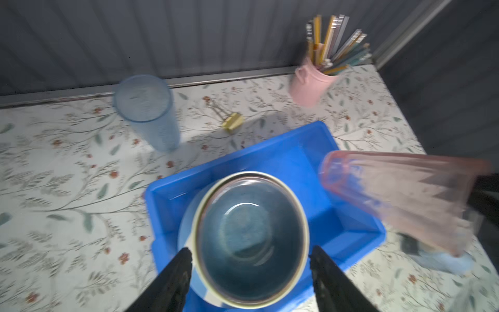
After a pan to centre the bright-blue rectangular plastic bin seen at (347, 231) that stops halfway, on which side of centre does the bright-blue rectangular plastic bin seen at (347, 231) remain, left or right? Right
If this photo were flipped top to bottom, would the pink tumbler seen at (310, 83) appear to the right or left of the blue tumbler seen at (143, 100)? Right
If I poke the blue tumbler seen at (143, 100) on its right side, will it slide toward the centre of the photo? No
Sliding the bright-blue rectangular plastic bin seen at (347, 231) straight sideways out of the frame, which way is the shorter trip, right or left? Right
